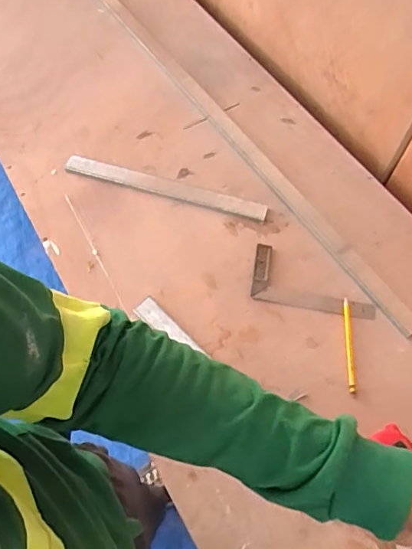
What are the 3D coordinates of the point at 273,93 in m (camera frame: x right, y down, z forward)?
(0.138, -0.377, 0.988)

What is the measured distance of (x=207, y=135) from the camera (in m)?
0.930

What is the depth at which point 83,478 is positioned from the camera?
17.79 inches

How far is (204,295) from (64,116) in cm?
46.5

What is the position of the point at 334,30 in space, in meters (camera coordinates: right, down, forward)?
(0.223, -0.430, 0.837)

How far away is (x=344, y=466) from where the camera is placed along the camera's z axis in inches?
13.85

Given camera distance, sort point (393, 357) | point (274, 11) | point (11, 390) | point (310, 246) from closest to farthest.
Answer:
point (11, 390)
point (393, 357)
point (310, 246)
point (274, 11)

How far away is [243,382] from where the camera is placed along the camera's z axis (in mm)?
386

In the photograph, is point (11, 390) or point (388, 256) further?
point (388, 256)

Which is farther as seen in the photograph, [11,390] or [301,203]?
[301,203]

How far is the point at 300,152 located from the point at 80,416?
2.262ft

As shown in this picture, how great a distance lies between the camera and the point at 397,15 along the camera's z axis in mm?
724

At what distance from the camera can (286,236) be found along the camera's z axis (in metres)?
0.852

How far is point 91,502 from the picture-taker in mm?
438

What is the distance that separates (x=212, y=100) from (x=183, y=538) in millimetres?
1048

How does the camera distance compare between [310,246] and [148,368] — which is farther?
[310,246]

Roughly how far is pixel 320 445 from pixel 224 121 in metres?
0.720

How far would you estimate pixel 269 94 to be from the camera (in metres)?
0.983

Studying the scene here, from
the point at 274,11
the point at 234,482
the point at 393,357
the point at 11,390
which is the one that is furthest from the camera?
the point at 274,11

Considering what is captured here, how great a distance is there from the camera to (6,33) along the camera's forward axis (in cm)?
109.8

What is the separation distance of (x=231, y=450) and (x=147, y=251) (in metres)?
0.501

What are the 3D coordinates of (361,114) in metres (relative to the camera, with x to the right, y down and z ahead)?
(0.283, -0.295, 0.891)

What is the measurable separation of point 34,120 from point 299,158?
521mm
